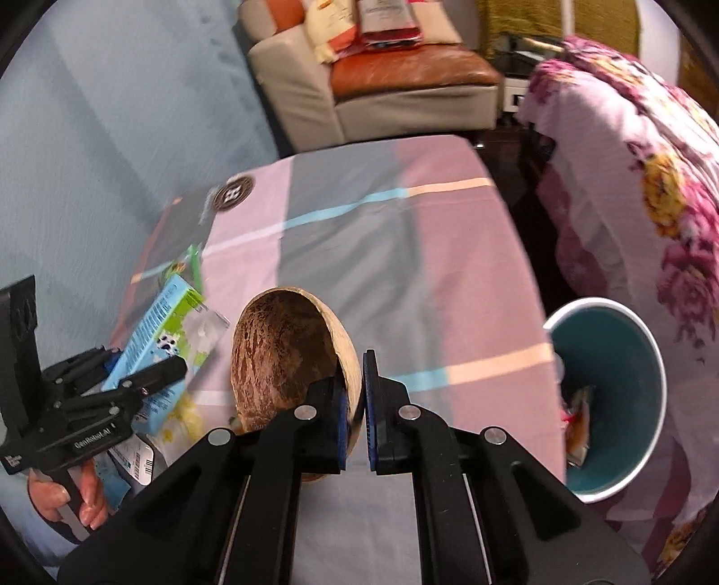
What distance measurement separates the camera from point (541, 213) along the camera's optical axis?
0.846 m

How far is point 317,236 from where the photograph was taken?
30.2 cm

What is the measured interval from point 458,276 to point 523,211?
2.921 ft

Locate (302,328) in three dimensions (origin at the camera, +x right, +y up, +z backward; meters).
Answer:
(-0.031, -0.022, -0.157)

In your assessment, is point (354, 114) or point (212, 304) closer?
point (212, 304)

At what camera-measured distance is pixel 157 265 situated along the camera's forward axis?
0.371 meters

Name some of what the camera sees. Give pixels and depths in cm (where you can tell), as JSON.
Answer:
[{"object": "teal trash bin", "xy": [620, 396]}, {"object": "low table", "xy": [405, 270], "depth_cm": 25.4}, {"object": "sofa", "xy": [396, 81], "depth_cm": 77.1}, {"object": "floral bedspread", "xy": [652, 189]}]

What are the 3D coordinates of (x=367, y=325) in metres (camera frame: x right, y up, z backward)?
(0.011, -0.030, -0.238)

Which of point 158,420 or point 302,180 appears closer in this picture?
point 158,420

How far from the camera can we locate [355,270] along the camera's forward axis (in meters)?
0.269

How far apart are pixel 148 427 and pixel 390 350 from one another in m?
0.206

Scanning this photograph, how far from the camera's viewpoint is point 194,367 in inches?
6.85

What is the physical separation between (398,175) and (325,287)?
0.171 metres

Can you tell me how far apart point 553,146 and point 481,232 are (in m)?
0.458

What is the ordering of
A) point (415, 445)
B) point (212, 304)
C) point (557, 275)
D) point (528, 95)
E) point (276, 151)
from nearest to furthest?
point (415, 445)
point (212, 304)
point (528, 95)
point (557, 275)
point (276, 151)

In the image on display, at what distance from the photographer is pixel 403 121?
91.1 centimetres

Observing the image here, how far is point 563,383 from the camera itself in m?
0.352

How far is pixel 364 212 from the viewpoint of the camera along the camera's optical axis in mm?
302
